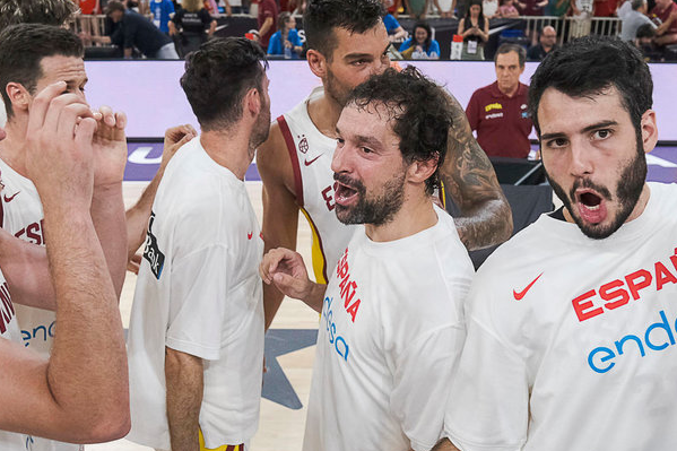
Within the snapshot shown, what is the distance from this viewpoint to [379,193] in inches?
103

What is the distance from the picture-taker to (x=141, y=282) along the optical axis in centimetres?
316

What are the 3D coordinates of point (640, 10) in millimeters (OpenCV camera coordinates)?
(4891, -3477, 13812)

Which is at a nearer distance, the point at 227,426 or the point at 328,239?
the point at 227,426

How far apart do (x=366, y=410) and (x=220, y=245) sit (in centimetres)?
77

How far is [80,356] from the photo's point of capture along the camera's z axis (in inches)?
68.8

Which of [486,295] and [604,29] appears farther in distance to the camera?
[604,29]

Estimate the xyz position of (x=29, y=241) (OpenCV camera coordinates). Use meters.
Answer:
(-1.20, 0.06, 3.20)

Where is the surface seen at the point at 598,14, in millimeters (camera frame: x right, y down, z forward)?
(4519, -3672, 14794)

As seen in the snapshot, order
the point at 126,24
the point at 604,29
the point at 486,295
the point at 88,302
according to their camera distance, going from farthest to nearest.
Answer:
1. the point at 604,29
2. the point at 126,24
3. the point at 486,295
4. the point at 88,302

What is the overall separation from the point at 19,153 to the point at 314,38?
1.31 metres

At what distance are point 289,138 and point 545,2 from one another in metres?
12.2

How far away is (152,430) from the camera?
3109mm

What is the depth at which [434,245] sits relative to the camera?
256 centimetres

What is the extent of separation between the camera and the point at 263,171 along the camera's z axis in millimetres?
3850

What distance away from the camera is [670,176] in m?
9.87

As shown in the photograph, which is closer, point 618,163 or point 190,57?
point 618,163

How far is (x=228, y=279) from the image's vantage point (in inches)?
116

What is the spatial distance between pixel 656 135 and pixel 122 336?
1553mm

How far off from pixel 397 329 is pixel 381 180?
48 centimetres

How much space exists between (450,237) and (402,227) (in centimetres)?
15

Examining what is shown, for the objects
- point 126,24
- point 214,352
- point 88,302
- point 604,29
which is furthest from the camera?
point 604,29

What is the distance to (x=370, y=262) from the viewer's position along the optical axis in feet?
8.52
